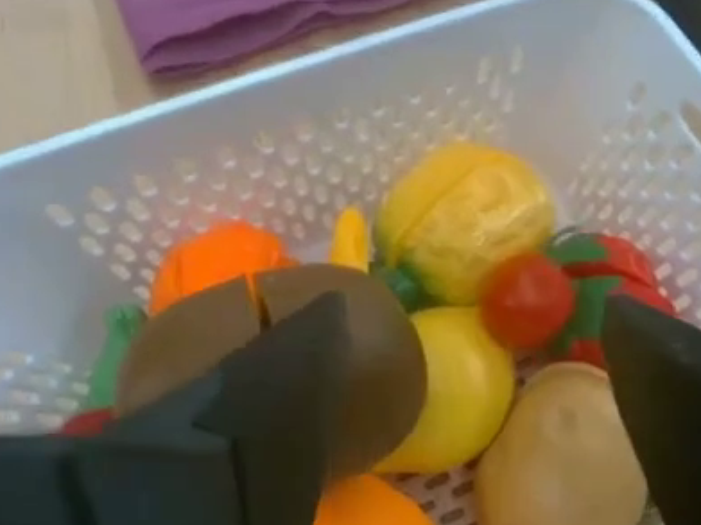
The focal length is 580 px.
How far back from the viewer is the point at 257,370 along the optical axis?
0.076 meters

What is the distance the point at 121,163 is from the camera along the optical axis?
0.149m

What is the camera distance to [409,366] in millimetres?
130

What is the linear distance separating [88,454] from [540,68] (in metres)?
0.168

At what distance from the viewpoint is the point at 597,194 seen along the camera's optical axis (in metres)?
0.193

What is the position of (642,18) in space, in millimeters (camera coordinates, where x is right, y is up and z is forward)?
(78, 66, 145)

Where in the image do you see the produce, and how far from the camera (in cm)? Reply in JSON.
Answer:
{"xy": [463, 214], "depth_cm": 16.9}

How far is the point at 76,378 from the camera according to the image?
0.175 m

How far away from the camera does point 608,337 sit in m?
0.097

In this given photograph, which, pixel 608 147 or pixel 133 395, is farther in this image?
pixel 608 147

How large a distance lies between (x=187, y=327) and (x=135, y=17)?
182 mm

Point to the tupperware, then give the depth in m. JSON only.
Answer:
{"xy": [293, 79], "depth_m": 0.145}

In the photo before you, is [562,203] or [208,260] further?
[562,203]

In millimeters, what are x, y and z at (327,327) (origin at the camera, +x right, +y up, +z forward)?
(-3, -10, 95)

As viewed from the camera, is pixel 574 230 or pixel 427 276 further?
pixel 574 230

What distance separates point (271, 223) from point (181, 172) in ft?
0.123

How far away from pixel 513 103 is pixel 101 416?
0.489ft

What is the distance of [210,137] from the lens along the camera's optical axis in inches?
5.97

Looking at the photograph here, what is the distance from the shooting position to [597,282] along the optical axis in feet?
0.563
